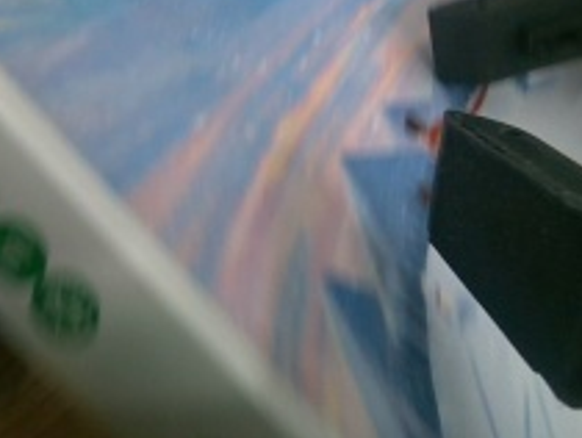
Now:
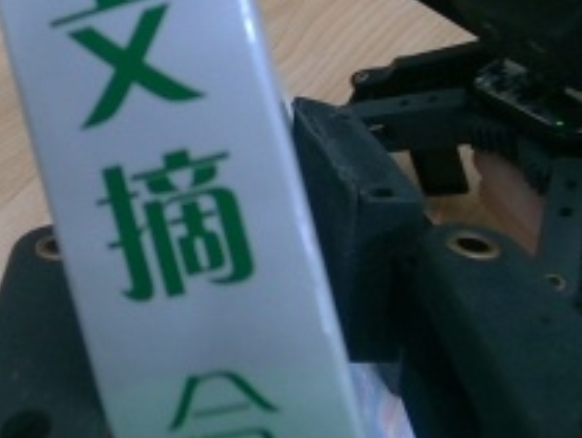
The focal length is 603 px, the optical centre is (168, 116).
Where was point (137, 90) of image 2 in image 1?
moved
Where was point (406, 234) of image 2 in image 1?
on the gripper
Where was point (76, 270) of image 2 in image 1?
moved
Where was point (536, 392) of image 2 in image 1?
on the gripper
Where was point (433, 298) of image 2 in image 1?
on the gripper
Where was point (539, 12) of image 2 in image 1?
moved
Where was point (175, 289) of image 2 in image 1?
moved
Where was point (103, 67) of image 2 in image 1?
moved
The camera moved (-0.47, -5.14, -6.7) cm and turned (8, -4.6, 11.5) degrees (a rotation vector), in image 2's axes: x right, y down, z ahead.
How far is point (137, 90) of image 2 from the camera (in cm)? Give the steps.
Match in image 1: it moved, so can't triangulate
Depth by eye: about 4.9 cm
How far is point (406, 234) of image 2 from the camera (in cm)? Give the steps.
Match in image 1: it moves with the camera, so can't triangulate
Depth by eye: about 7.6 cm
